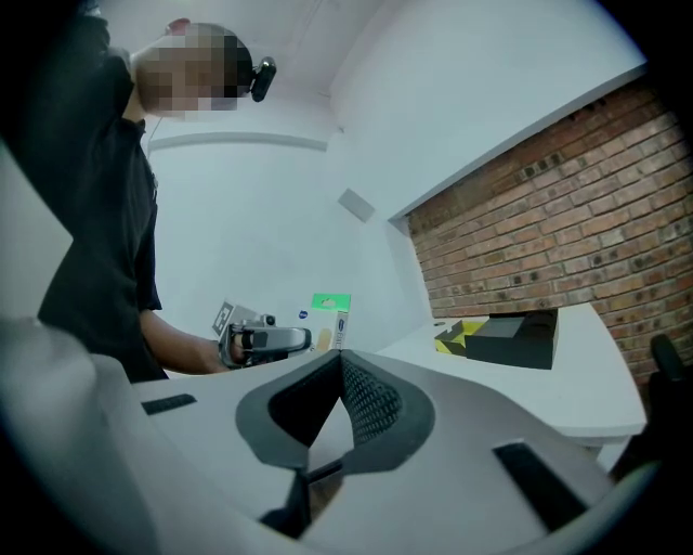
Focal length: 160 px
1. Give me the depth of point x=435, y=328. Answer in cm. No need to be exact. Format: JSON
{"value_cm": 75}
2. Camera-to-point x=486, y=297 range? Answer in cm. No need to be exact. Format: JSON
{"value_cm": 65}
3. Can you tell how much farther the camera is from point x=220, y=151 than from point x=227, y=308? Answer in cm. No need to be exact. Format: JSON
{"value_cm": 55}
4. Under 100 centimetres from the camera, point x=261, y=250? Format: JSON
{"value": true}
